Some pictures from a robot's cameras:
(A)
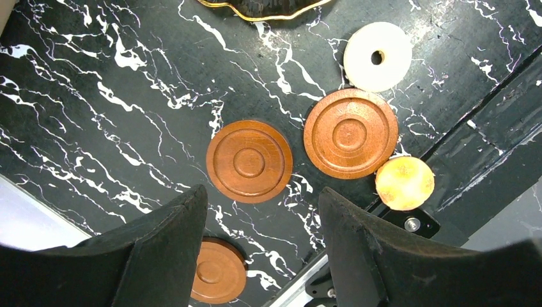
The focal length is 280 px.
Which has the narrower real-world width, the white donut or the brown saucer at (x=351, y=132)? white donut
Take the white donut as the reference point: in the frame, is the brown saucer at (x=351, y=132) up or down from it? down
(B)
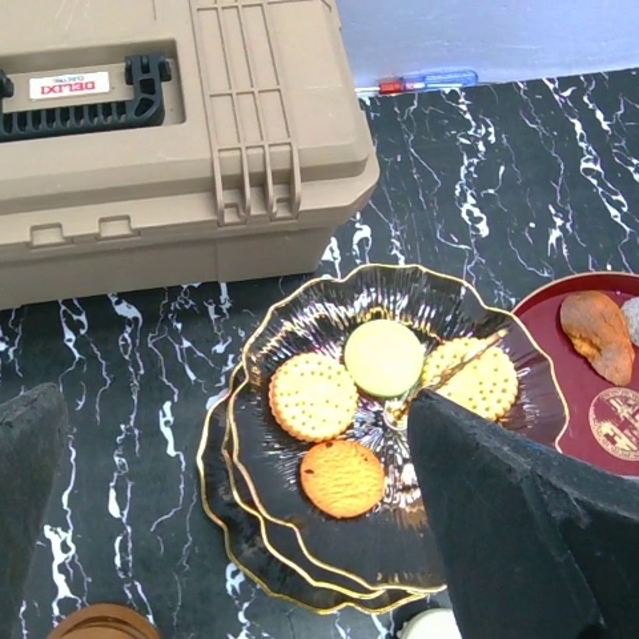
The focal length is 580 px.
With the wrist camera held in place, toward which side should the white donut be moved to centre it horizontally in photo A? left
